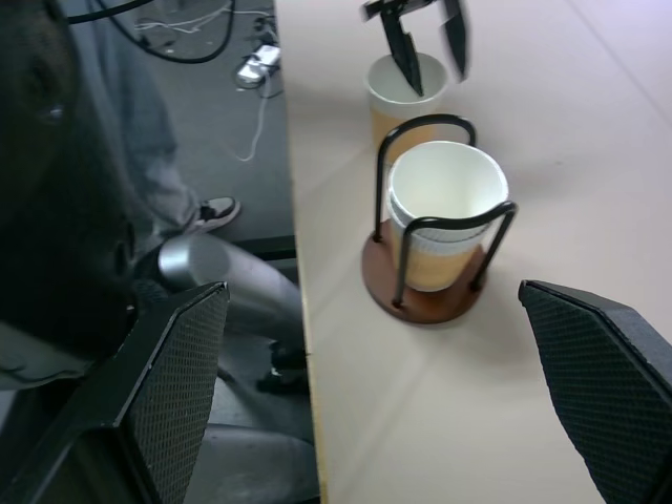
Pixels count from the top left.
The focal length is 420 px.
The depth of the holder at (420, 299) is 333 mm.
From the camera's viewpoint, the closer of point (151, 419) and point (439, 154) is point (151, 419).
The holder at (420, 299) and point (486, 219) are 117 mm apart.
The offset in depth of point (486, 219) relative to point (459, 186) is -52 mm.
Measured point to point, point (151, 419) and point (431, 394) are 273 mm apart.
